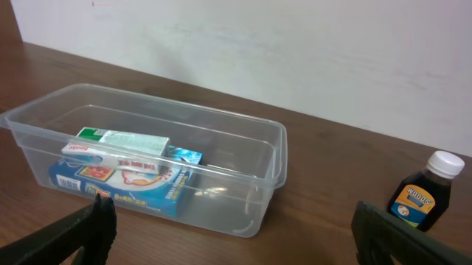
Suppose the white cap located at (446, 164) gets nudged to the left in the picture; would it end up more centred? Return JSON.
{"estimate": "yes"}

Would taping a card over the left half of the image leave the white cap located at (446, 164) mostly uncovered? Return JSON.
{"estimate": "yes"}

